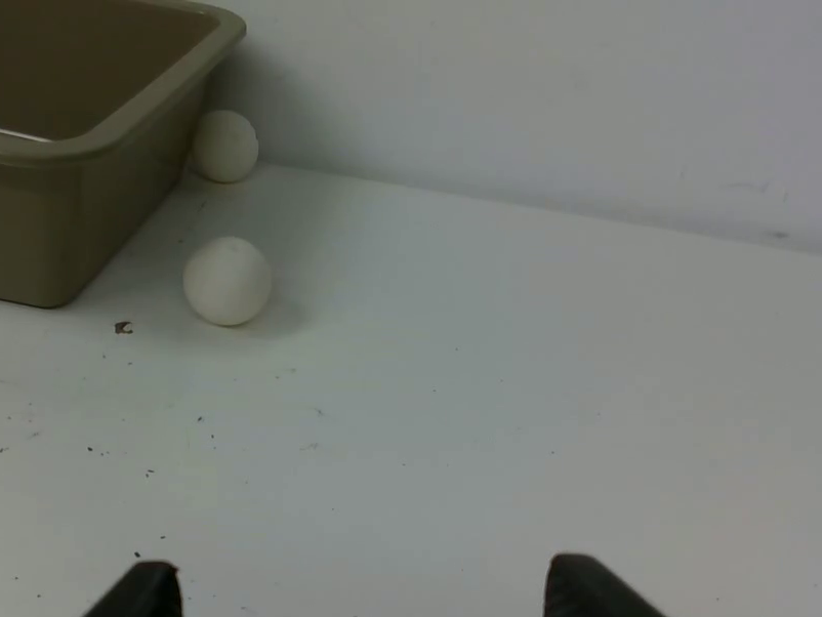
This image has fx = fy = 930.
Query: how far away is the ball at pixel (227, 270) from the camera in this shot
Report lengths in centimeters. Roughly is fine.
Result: Close to 41 centimetres.
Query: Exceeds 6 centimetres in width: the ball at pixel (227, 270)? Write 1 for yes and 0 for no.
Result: 0
